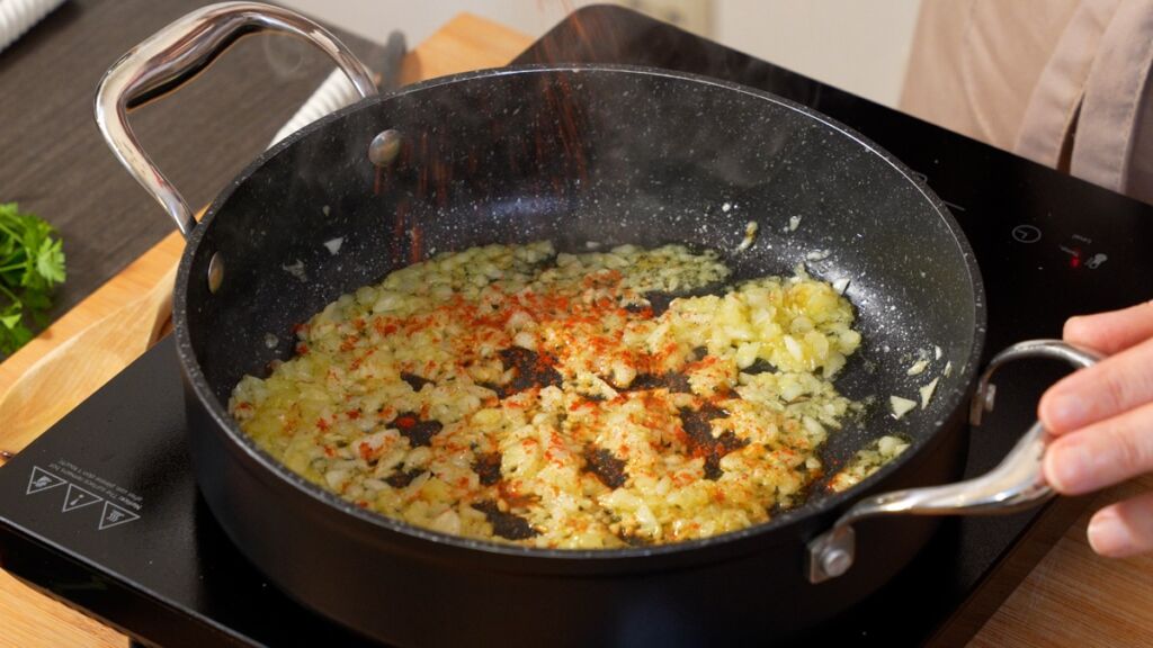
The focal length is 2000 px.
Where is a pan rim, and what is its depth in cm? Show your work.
Location: (565, 554)
Opposite edges: (179, 352), (980, 340)
Size in the image = √((980 − 179)² + (352 − 340)²) = 801 px
True size ≈ 26.5 cm
Depth = focal length × true size / size in the image = 2000 × 26.5 / 801 = 66.2 cm
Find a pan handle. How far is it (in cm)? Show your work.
Location: (959, 495)
Opposite edges: (812, 583), (1100, 359)
Size in the image = √((1100 − 812)² + (583 − 359)²) = 365 px
True size ≈ 11.6 cm
Depth = focal length × true size / size in the image = 2000 × 11.6 / 365 = 63.6 cm
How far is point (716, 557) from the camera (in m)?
0.643
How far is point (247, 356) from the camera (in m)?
0.839
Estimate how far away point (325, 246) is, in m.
0.890
